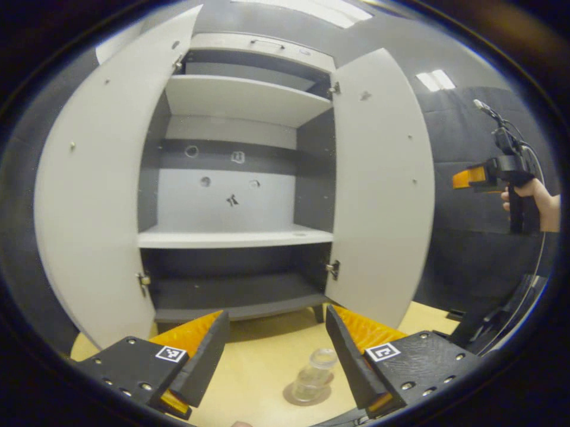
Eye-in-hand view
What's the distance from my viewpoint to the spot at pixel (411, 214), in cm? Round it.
About 30cm.
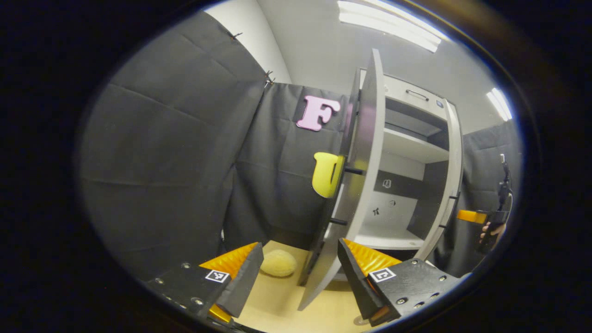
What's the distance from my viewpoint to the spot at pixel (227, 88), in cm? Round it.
About 72cm.
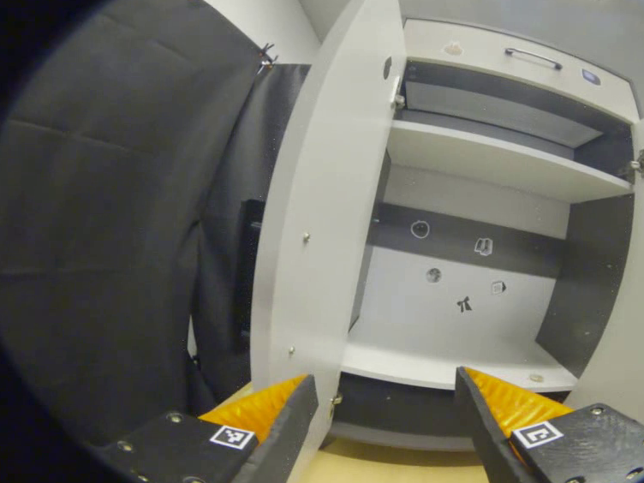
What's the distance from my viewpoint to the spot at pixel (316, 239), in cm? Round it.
About 20cm.
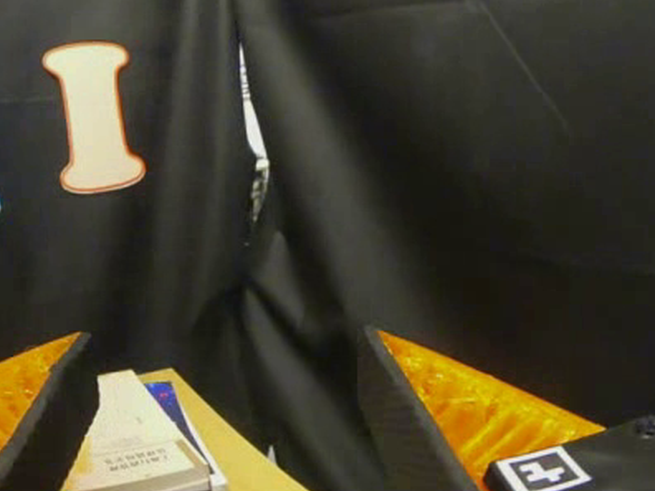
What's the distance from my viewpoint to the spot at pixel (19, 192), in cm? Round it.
About 77cm.
